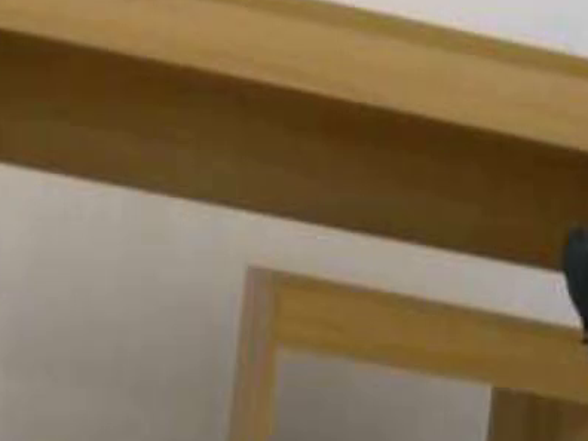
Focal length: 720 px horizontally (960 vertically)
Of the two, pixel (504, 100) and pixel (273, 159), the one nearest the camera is pixel (504, 100).
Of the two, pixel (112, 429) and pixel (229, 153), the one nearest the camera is pixel (229, 153).
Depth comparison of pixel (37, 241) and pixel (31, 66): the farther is pixel (37, 241).
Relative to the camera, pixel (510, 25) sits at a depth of 1.7 metres.
